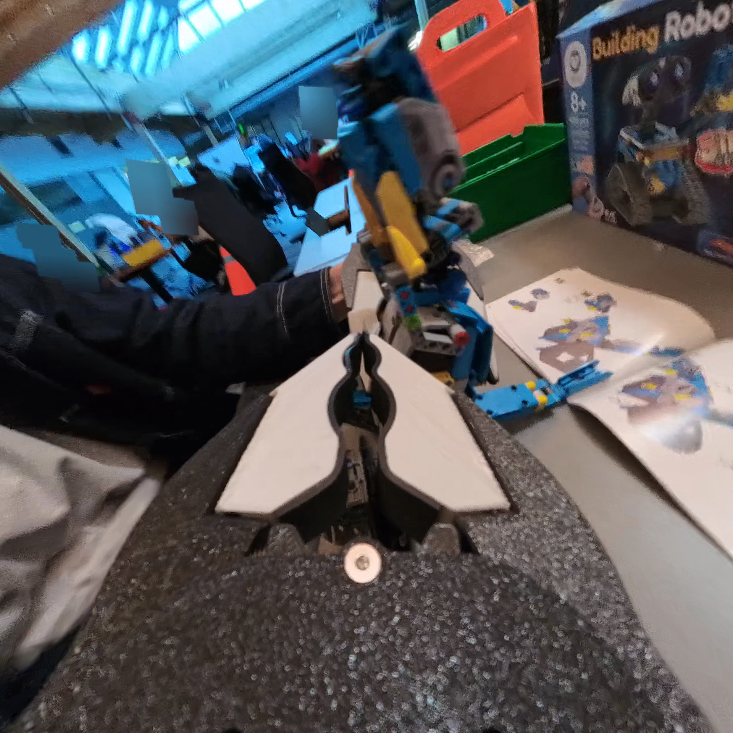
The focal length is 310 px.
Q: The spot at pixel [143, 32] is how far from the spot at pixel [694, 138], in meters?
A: 6.674
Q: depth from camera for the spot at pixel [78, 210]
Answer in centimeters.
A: 428.7
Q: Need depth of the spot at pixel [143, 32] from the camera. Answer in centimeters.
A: 415.8
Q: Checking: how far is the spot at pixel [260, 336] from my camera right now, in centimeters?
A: 40.4
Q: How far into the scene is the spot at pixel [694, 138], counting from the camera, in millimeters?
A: 284
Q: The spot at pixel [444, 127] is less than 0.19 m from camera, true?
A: yes
